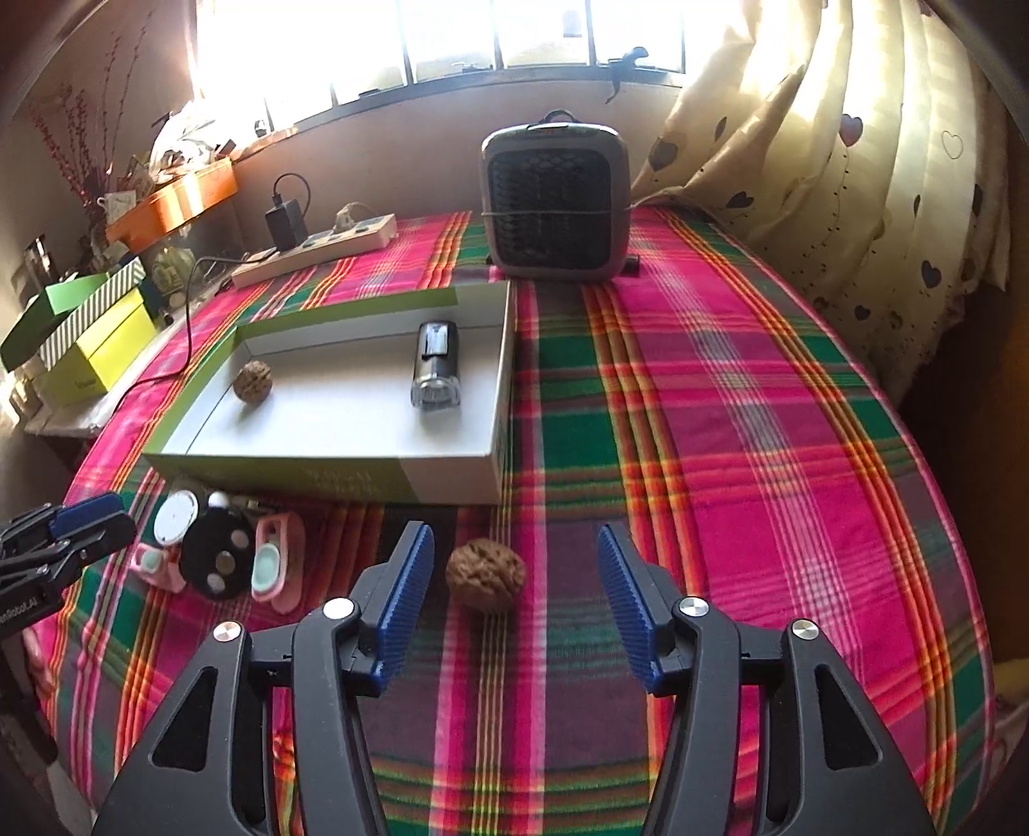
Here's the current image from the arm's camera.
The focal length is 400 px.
Tell me the distance from the viewpoint to the shallow white-and-green cardboard box at (x=451, y=478). I need it in mm. A rough figure will do.

160mm.

Tell me the distance from the viewpoint to the wrinkly brown walnut at (x=486, y=574). I need it in mm. A rough figure will do.

131mm.

Tell me the distance from the viewpoint to the black flashlight at (x=436, y=368). I need it in mm. A rough figure will do.

211mm.

Can I get the width of the black flashlight at (x=436, y=368) in mm? A rough figure will do.

25mm.

How far does the wrinkly brown walnut at (x=486, y=574) sit from the black flashlight at (x=436, y=368) in mm? A rough figure will do.

120mm.

I need the width of the wrinkly brown walnut at (x=486, y=574). I need it in mm. A rough figure will do.

28mm.

